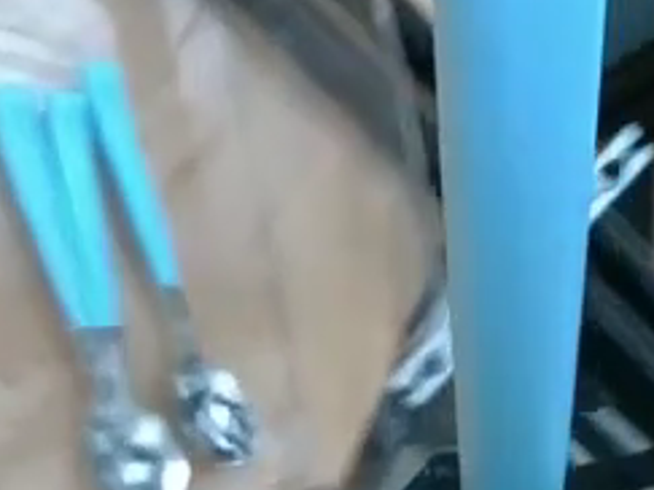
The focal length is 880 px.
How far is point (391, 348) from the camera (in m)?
0.399
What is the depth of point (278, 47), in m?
0.407
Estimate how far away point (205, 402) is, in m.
0.318
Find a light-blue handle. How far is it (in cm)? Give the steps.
Location: (103, 79)
Endpoints: (97, 61), (165, 286)
Size in the image = sqrt((165 - 97)**2 + (286 - 61)**2) = 235 px
True size ~ 8.9 cm
Depth = focal length * true size / size in the image = 880 * 8.9 / 235 = 33.3 cm
